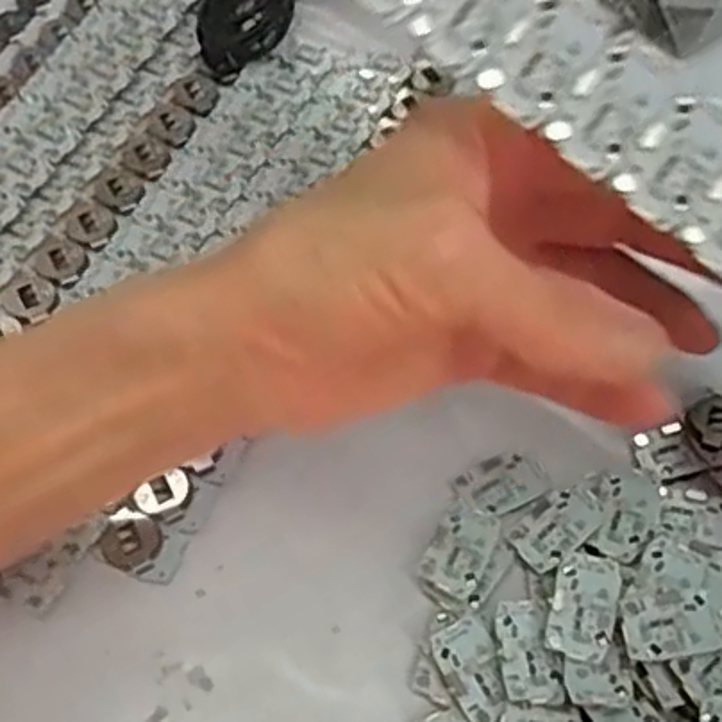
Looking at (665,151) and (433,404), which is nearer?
(665,151)

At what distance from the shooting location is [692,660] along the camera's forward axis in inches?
10.24

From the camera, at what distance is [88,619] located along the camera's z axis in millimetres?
288

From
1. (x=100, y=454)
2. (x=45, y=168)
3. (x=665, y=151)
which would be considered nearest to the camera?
(x=665, y=151)

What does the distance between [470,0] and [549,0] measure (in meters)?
0.02

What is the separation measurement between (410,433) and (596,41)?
0.14 m

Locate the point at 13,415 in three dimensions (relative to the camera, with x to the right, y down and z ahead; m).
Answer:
(-0.083, 0.014, 0.242)

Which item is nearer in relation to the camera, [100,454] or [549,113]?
[549,113]

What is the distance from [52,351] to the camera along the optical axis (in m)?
0.24

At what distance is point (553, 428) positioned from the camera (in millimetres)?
318

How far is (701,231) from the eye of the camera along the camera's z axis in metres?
0.21

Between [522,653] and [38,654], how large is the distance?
0.452 feet

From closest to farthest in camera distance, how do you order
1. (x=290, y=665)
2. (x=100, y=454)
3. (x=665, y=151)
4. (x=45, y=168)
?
(x=665, y=151) → (x=100, y=454) → (x=290, y=665) → (x=45, y=168)

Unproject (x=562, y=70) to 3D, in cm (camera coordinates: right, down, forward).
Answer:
(4.3, -6.1, 21.5)

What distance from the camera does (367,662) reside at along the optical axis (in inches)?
11.09

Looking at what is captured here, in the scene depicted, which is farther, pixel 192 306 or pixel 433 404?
pixel 433 404

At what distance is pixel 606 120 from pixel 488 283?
4.2 centimetres

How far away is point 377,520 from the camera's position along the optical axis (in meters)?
0.30

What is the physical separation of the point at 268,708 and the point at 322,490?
6.9cm

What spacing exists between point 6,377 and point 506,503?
149mm

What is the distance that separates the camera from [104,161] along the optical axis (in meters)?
0.38

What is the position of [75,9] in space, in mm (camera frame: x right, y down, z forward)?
(-113, -138, 414)

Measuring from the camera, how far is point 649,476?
0.992ft
